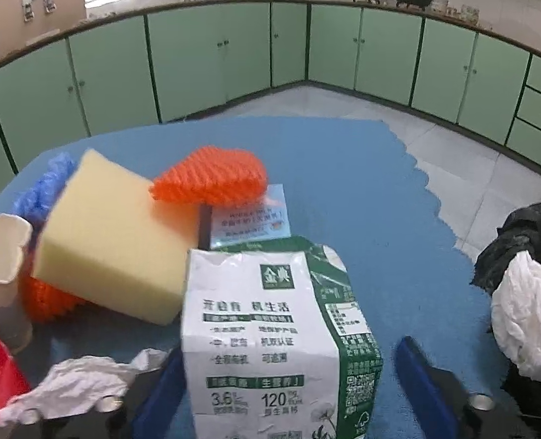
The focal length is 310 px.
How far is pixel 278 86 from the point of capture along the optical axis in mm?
2166

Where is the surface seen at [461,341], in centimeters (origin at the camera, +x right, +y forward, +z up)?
(10.9, 13.9, -6.7)

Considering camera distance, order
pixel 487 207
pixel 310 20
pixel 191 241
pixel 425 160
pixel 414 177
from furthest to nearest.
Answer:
pixel 310 20 > pixel 425 160 > pixel 487 207 > pixel 414 177 > pixel 191 241

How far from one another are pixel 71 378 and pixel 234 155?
0.183 metres

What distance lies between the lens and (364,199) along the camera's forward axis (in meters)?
0.245

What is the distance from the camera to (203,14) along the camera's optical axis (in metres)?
1.438

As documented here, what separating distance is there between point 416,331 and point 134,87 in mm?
1680

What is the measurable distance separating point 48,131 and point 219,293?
1.554 metres

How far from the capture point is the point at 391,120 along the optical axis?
1761 mm

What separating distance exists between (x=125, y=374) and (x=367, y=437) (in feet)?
0.363

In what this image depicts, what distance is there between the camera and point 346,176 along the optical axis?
27.4 cm

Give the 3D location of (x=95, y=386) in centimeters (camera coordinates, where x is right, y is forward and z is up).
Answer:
(-6.8, 8.8, -5.9)

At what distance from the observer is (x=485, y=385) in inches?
4.57

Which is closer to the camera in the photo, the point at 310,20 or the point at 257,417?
the point at 257,417

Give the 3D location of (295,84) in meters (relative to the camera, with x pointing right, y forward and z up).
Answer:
(0.184, 2.325, 1.115)

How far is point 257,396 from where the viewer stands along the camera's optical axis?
0.084m

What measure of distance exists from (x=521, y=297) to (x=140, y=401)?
0.162m

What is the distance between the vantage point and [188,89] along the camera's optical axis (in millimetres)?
1648

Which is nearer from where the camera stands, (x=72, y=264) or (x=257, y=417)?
(x=257, y=417)

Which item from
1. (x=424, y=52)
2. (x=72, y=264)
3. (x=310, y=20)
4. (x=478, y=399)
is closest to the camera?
(x=478, y=399)

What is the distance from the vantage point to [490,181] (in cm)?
124.0

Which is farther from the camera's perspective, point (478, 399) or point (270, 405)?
point (270, 405)

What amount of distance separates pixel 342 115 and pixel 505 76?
1085 mm
